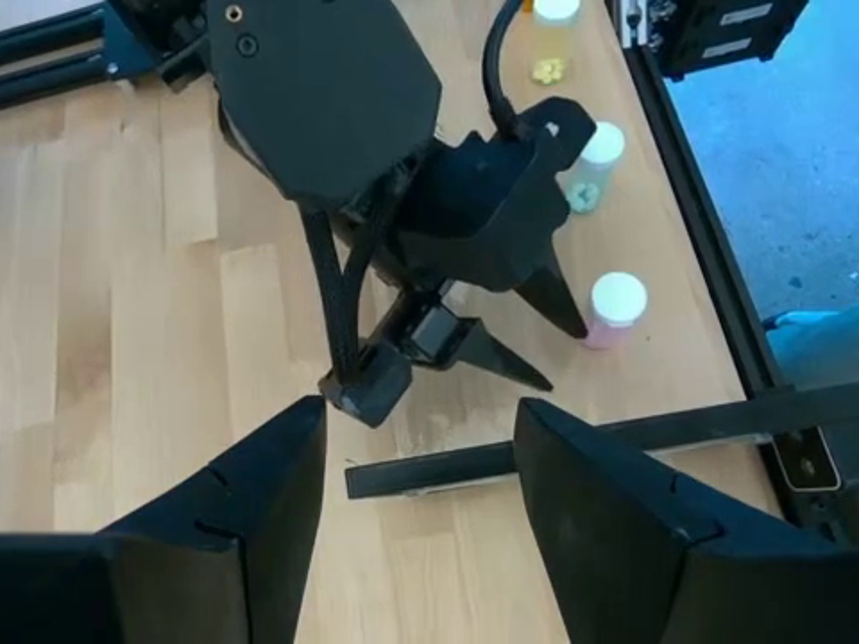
If one sentence says the white cap at pixel <618, 292> is not left of centre and another says the white cap at pixel <618, 292> is not right of centre, which sentence is correct, the first or the second?
The first.
Viewed in portrait after an anticlockwise quarter-turn, does the small white bottle at pixel <586, 179> lie toward the top or bottom?
Top.
Nudging the small white bottle at pixel <586, 179> so it sits further from the image's vertical centre line means moving it which way, right or left?
Right.
